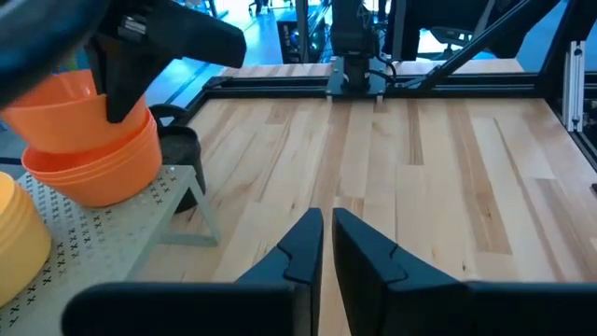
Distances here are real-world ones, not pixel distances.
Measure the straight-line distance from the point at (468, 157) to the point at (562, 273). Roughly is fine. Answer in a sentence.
The real-world distance between the point at (468, 157) and the point at (562, 273) is approximately 0.21 m.
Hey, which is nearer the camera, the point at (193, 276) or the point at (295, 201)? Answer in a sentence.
Comparing how far the point at (193, 276) and the point at (295, 201) are from the camera, the nearer is the point at (193, 276).
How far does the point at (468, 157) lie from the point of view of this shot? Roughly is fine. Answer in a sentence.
From the lens, the point at (468, 157) is about 0.50 m away.
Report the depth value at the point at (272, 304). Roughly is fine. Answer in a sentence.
From the lens, the point at (272, 304) is about 0.04 m away.
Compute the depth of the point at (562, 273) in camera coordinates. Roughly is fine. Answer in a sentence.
From the lens, the point at (562, 273) is about 0.34 m away.
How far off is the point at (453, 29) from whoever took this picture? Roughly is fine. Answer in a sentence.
The distance from the camera to the point at (453, 29) is 1.86 m.
